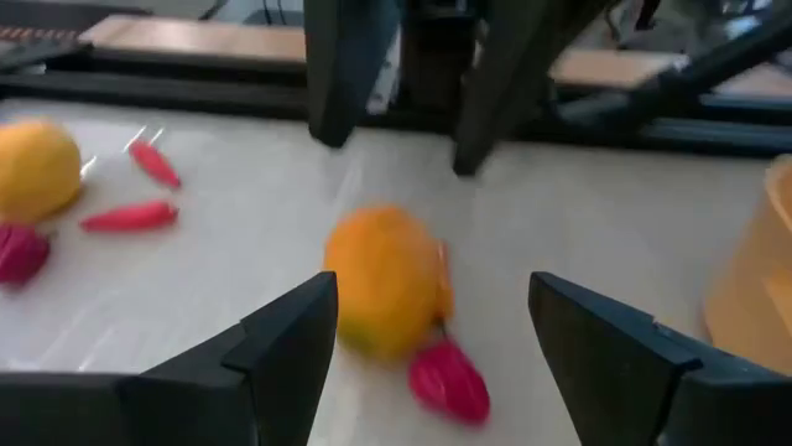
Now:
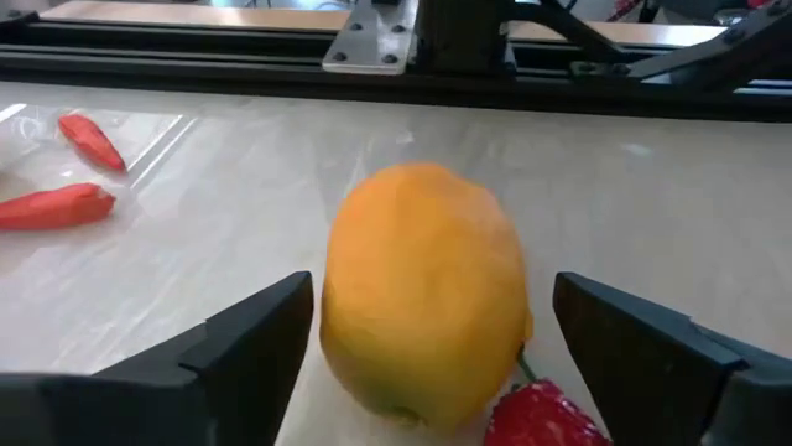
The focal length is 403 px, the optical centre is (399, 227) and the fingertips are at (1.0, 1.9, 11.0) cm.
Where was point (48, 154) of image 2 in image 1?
[122, 170]
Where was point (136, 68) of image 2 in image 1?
[180, 94]
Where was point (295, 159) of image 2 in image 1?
[304, 177]
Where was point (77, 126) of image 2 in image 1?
[143, 150]
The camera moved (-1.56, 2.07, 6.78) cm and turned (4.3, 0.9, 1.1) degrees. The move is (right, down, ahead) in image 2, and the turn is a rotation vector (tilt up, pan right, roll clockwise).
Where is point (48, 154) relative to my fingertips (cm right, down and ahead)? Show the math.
Match in image 1: (122, 170)
Lens distortion: small
With the camera's turn undone = (122, 170) rotated by (-4.3, -0.9, -1.1) degrees = (114, 206)
Parallax in x = 114 − 48 = 66 px
Pixels from centre = 114 − 399 = -285 px
Depth = (focal length × move right − pixels from centre × move ahead) ÷ parallax = (403 × (-1.56) − (-285) × 6.78) ÷ 66 = (-628.68 − (-1932.3)) ÷ 66 = 1303.62 ÷ 66 = 19.8 cm
Right of the camera ≈ -17.5 cm
Down from the camera ≈ -3.6 cm
Offset = (right, down, depth) − fingertips = (-17.5, -3.6, 19.8) − (1.0, 1.9, 11.0) = (-18.5, -5.5, 8.8) cm
Would closing now pinch that exact spot? no
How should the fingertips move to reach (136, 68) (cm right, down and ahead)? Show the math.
Match in image 1: (180, 94)
Lens distortion: small
With the camera's turn undone = (180, 94) rotated by (-4.3, -0.9, -1.1) degrees = (174, 130)
Parallax in y = 130 − 68 = 62 px
Pixels from centre = 130 − 227 = -97 px
Depth = (focal length × move down − pixels from centre × move ahead) ÷ parallax = (403 × 2.07 − (-97) × 6.78) ÷ 62 = (834.21 − (-657.66)) ÷ 62 = 1491.87 ÷ 62 = 24.1 cm
Right of the camera ≈ -16.0 cm
Down from the camera ≈ -9.6 cm
Offset = (right, down, depth) − fingertips = (-16.0, -9.6, 24.1) − (1.0, 1.9, 11.0) = (-17.0, -11.5, 13.1) cm
Would closing now pinch that exact spot? no
